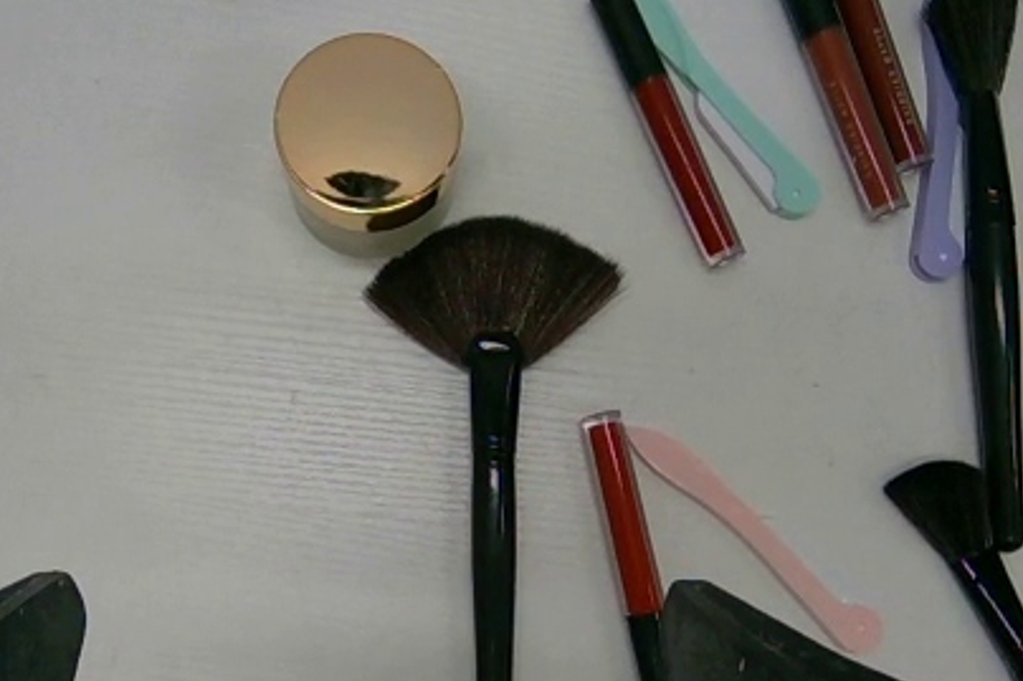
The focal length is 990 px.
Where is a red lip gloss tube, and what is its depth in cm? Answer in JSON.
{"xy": [679, 153], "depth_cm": 32.3}
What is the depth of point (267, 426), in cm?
32.5
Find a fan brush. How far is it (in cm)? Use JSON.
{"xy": [487, 292], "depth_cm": 31.8}
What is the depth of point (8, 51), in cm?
33.4
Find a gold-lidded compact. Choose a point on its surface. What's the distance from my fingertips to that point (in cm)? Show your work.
Where the fingertips would meet: pixel (370, 598), depth ≈ 14.9 cm
Gold-lidded compact: pixel (370, 112), depth ≈ 28.6 cm
Forward = object depth - fingertip depth = 28.6 - 14.9 = 13.7 cm
Right of the fingertips ≈ -0.5 cm
Down from the fingertips ≈ -12.5 cm
Straight-line distance = sqrt(forward^2 + right^2 + down^2) = sqrt(13.7^2 + (-0.5)^2 + (-12.5)^2) = 18.6 cm
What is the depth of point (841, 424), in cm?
32.5
